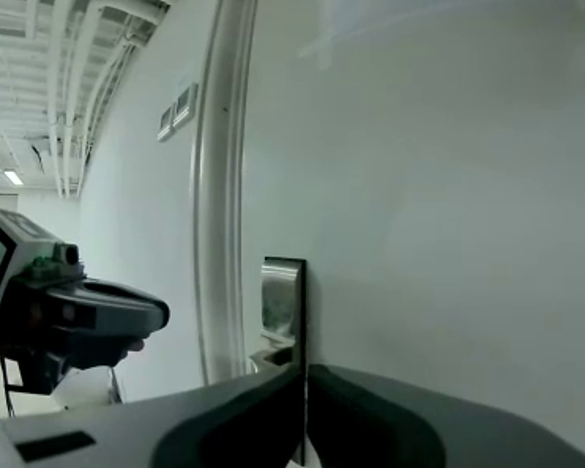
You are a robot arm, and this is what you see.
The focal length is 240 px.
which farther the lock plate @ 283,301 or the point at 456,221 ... The lock plate @ 283,301
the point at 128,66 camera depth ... 125.2 centimeters
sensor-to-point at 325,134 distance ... 27.2 centimeters
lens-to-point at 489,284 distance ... 15.8 centimeters
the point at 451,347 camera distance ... 17.5 centimeters
